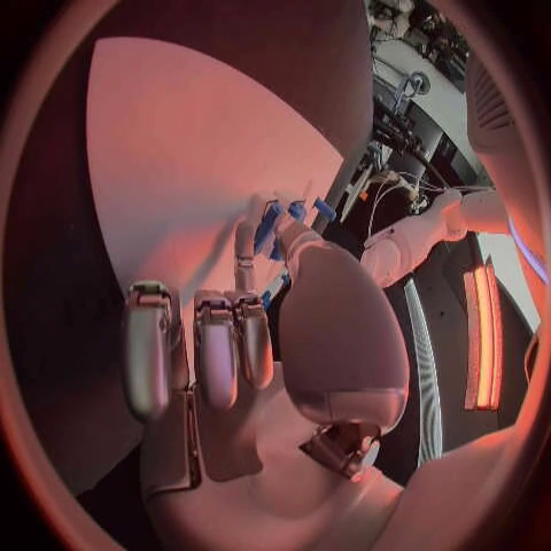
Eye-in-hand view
distance camera pixel (330, 167)
Report lengths in inches. Leave out the unit. -> 9.6
Which of pixel (147, 229) or pixel (232, 241) is the shorter distance from the camera? -> pixel (147, 229)
Between pixel (207, 284) and pixel (193, 176), what's closest to the camera? -> pixel (193, 176)
Depth estimate for pixel (328, 134), please. Report lengths in inches. Leave out the unit. -> 6.7
What's the camera depth reading for pixel (183, 188) (inches)? Leave out the unit. -> 2.7
